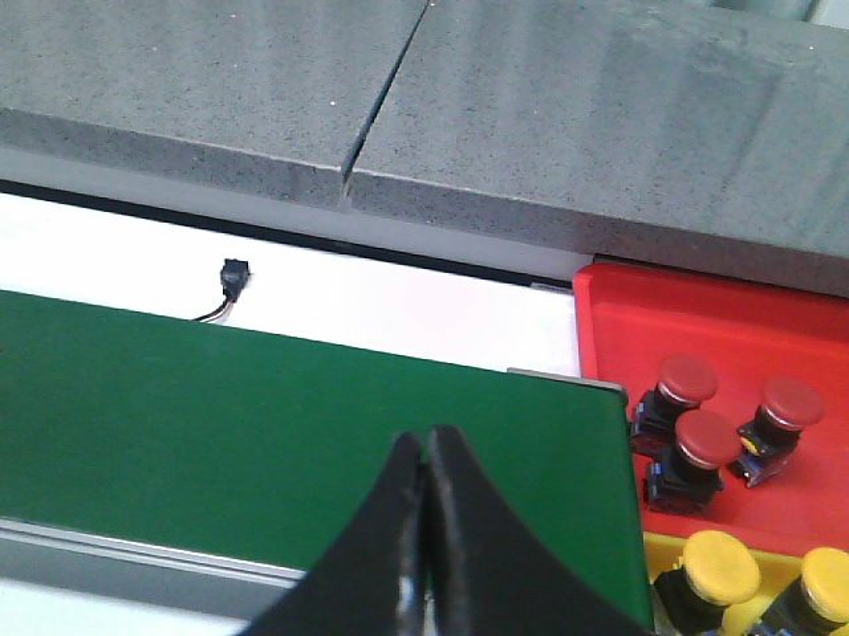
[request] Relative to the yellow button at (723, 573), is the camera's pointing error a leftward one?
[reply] Yes
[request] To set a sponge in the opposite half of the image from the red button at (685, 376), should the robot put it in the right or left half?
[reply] Left
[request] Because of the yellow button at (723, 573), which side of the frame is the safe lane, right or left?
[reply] Left
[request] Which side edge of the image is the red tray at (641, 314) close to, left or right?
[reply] Right
